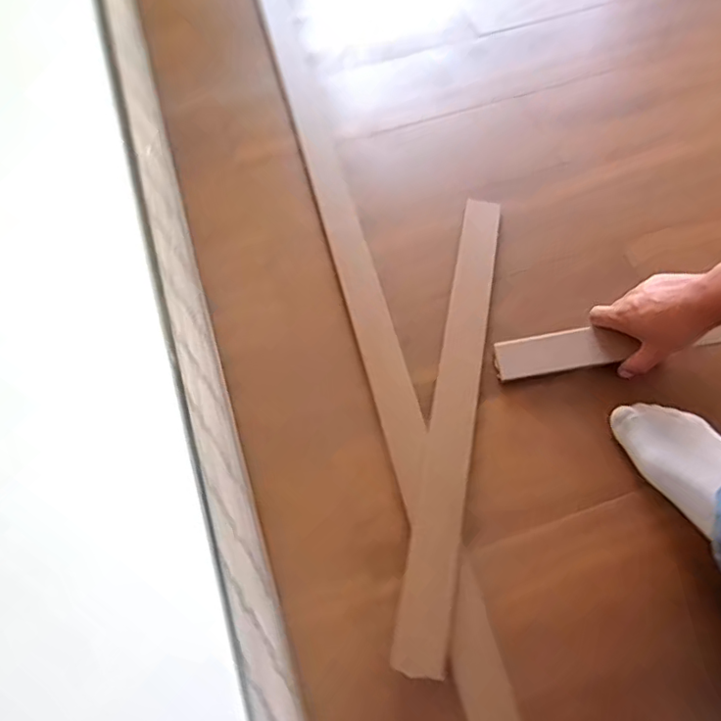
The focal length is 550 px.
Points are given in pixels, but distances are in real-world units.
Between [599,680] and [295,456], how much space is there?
374 millimetres

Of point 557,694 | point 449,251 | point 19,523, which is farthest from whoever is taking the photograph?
point 449,251

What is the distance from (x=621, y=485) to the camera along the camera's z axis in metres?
0.605

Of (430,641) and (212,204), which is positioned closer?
(430,641)

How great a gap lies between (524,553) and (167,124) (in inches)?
29.94

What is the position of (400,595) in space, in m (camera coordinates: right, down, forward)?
(0.040, 0.238, 0.560)

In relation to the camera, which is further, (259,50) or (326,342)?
(259,50)

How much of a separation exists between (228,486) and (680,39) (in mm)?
959

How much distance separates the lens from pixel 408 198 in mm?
771

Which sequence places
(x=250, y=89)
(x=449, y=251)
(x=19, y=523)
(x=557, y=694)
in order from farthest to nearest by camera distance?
(x=250, y=89) > (x=449, y=251) > (x=19, y=523) > (x=557, y=694)

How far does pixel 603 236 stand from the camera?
2.483 feet

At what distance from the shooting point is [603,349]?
65.3cm

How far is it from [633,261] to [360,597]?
1.811ft

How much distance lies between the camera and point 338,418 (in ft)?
2.128

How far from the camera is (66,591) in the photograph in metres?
0.591

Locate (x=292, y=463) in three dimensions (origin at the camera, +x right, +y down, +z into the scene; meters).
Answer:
(-0.077, 0.117, 0.626)

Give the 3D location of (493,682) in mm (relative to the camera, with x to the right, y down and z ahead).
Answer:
(127, 307, 527)

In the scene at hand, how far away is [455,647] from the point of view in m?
0.538

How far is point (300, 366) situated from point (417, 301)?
0.174 meters

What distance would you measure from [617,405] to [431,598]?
0.307 meters

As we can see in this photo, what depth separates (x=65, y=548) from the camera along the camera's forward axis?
2.062ft

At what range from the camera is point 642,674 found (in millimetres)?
523
